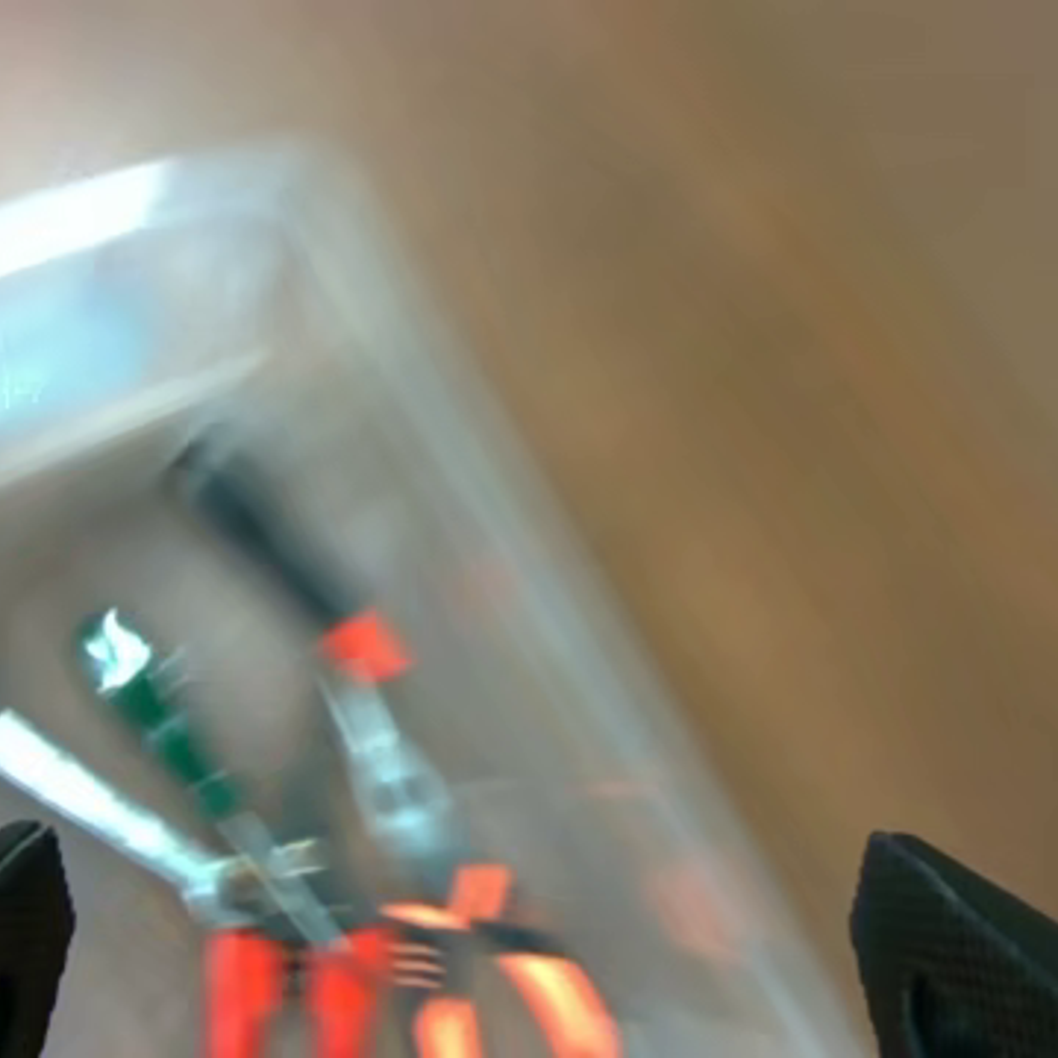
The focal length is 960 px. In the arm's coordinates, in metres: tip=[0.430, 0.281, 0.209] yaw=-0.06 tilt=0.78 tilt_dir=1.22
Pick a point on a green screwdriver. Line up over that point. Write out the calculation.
Green screwdriver: pixel (133, 674)
Spot straight below the gripper: (269, 845)
Offset right in the image ≈ -0.046 m
Offset up in the image ≈ 0.051 m
Image right, in the arm's axes = (cos(yaw), sin(yaw)) = (cos(-0.06), sin(-0.06)) = (0.998, -0.060)
Image up, in the arm's axes = (-sin(yaw), cos(yaw)) = (0.060, 0.998)
Move = offset right × image right + offset up × image up = -0.046 × (0.998, -0.060) + 0.051 × (0.060, 0.998) = (-0.043, 0.054) m
Goal = tip + move = (0.430, 0.281) + (-0.043, 0.054) = (0.387, 0.335) m
Length of the move = √((-0.043)² + 0.054²) = 0.069 m
Already lined up (within 0.02 m)? 0.069 ≥ 0.02, so no
